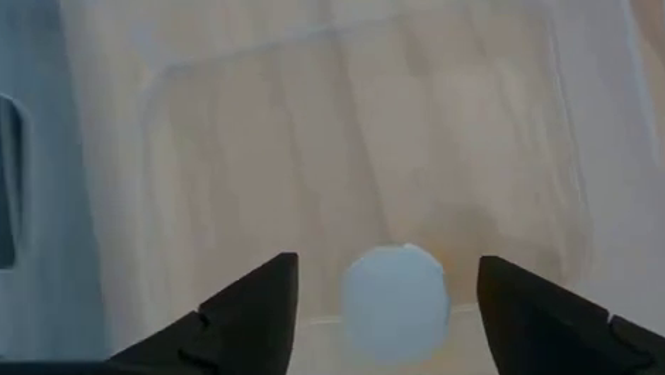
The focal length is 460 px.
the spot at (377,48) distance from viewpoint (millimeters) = 188
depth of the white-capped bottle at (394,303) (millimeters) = 105
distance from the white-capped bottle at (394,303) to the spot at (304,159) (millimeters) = 96
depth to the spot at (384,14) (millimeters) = 190
